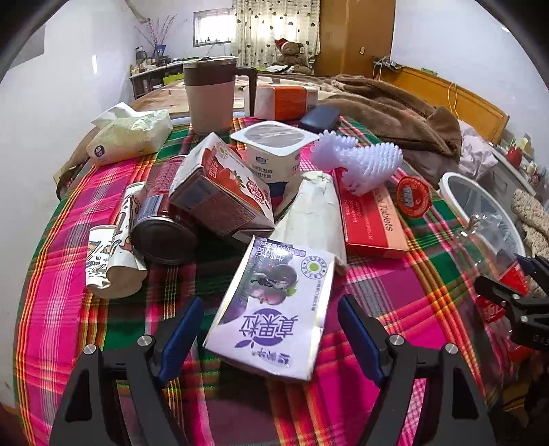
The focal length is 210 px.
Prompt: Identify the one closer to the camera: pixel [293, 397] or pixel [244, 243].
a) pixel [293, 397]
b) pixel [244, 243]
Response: a

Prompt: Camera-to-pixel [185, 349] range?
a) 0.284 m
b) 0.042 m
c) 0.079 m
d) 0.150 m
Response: c

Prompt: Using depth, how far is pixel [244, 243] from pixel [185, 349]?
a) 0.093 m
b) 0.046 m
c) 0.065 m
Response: a

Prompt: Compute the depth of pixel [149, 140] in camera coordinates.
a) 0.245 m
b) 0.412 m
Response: a

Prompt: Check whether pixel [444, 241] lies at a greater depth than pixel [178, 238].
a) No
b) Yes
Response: b

